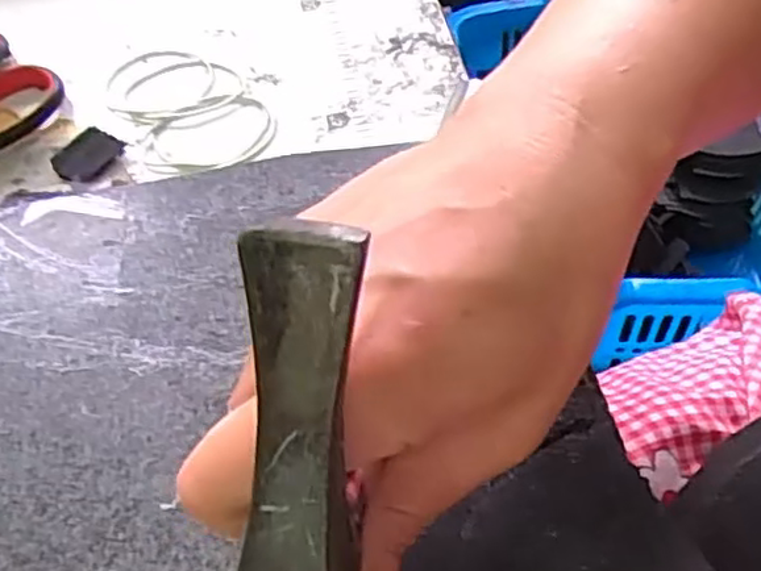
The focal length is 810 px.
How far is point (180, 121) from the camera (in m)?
0.397
